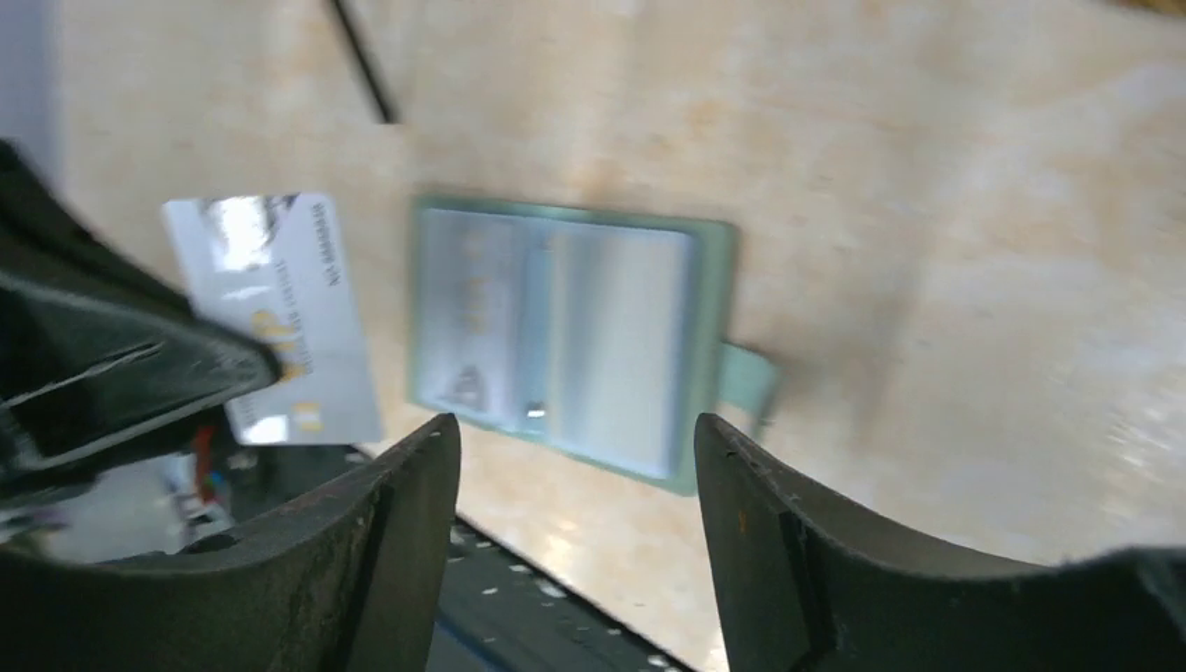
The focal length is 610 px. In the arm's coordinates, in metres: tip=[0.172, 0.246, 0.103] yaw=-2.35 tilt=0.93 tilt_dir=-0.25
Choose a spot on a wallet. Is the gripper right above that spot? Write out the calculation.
Wallet: pixel (574, 356)
Going straight down, the gripper lands at: (716, 374)
Error right in the image ≈ -0.064 m
Error up in the image ≈ 0.003 m
Image right, in the arm's axes = (cos(yaw), sin(yaw)) = (cos(-2.35), sin(-2.35)) = (-0.703, -0.711)
Image up, in the arm's axes = (-sin(yaw), cos(yaw)) = (0.711, -0.703)
Move = error right · image right + error up · image up = -0.064 · (-0.703, -0.711) + 0.003 · (0.711, -0.703) = (0.047, 0.043) m
Target = tip + move = (0.172, 0.246) + (0.047, 0.043) = (0.219, 0.289) m
Distance to move = √(0.047² + 0.043²) = 0.064 m
Lined up (within 0.02 m)? 0.064 ≥ 0.02, so no
